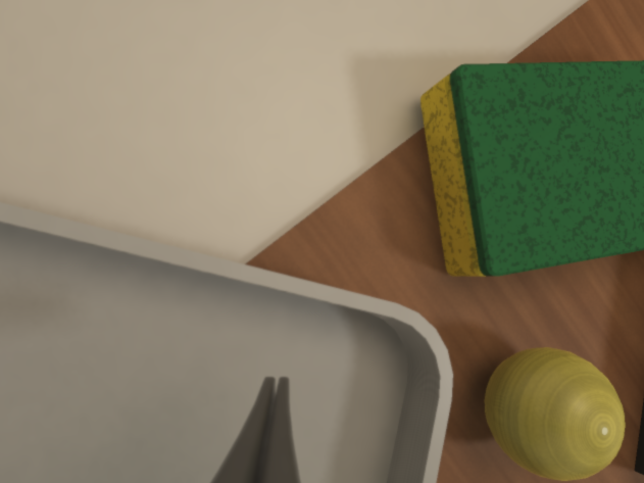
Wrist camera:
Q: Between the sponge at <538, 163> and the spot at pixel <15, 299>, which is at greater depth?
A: The sponge at <538, 163>.
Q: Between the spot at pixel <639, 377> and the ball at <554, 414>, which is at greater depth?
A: The spot at pixel <639, 377>.
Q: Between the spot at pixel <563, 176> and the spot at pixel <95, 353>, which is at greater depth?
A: The spot at pixel <563, 176>.
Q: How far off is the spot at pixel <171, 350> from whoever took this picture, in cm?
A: Approximately 14.1 centimeters.
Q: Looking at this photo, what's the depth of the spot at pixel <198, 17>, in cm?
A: About 15.7 centimeters from the camera.
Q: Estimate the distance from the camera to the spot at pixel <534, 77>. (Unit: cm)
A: 15.9 centimeters.
